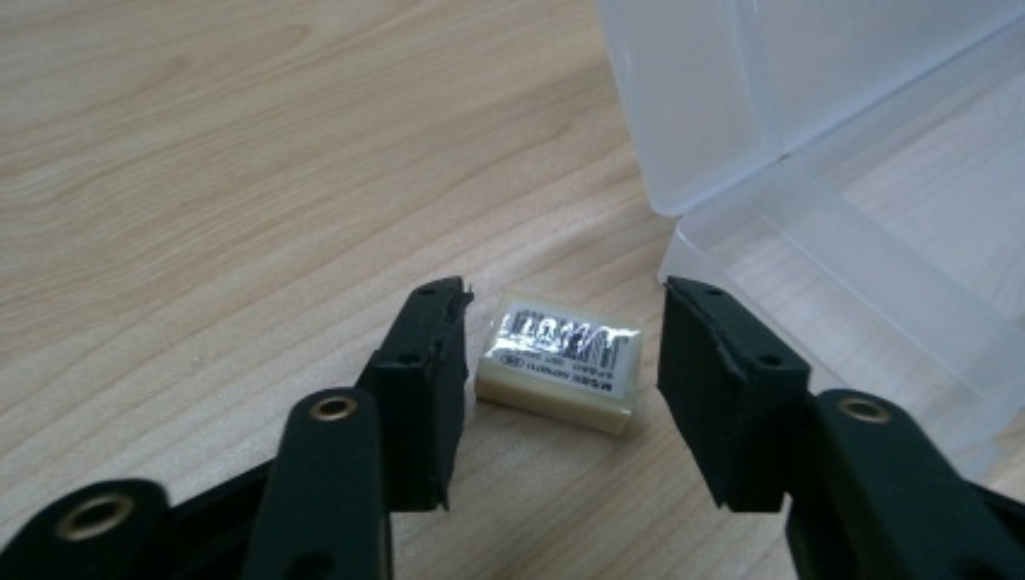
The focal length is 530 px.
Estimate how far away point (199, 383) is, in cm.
11.4
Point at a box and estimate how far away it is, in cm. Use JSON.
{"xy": [827, 112], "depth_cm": 14.5}
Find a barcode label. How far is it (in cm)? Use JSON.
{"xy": [557, 346], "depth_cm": 11.0}
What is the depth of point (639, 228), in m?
0.14
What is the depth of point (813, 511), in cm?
6.5
